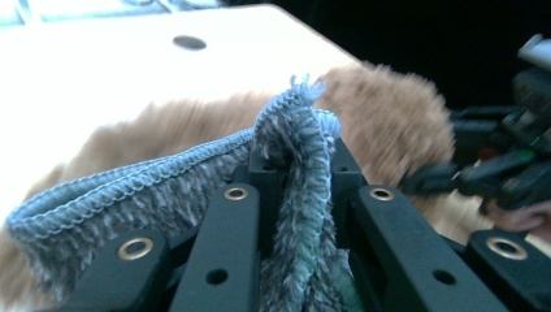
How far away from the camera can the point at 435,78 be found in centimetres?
101.0

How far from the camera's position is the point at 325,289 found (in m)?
0.076

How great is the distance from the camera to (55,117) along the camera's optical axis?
257mm

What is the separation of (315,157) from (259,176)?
1.8 centimetres

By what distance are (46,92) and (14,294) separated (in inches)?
7.63

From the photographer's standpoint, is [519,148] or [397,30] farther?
[397,30]

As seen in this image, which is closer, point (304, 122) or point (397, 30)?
point (304, 122)

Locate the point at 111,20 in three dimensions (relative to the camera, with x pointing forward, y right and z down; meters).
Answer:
(0.391, -0.229, -0.190)

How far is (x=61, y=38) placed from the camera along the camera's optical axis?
0.338 m

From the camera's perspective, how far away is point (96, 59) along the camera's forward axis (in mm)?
327

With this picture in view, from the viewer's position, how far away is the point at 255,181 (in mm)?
87

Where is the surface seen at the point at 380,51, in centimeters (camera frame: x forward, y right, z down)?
(115.7, 43.8, -43.0)

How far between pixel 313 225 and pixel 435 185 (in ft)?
0.552

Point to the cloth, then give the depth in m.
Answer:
[295,150], 0.087 m

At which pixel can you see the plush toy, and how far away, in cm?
[403,124], 20.0 cm

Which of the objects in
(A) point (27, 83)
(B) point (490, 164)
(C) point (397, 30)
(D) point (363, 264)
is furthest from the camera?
(C) point (397, 30)

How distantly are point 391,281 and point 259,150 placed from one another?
0.054 meters

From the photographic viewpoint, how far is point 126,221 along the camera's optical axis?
4.00 inches

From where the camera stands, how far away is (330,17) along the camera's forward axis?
132.1 centimetres
